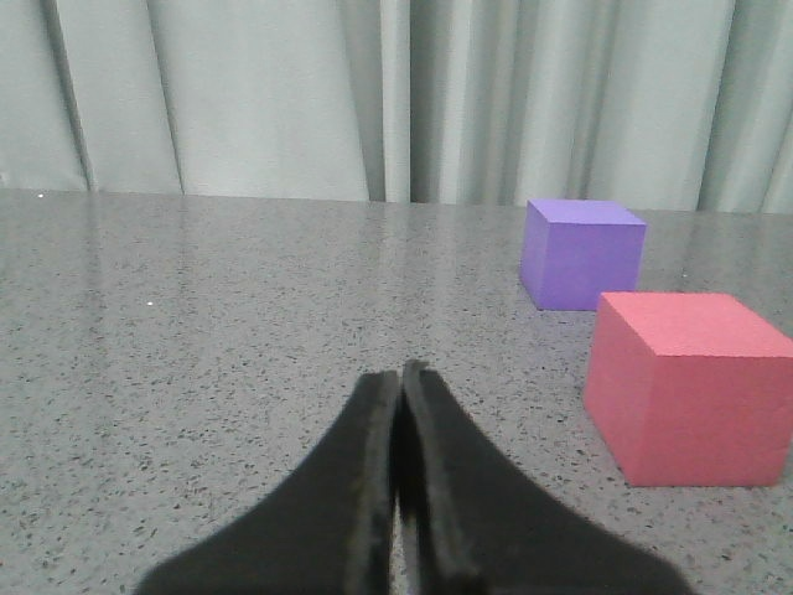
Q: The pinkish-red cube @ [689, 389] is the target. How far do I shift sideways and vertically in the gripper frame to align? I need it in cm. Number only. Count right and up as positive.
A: +11.0, -4.9
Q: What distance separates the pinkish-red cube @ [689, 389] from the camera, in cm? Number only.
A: 22.8
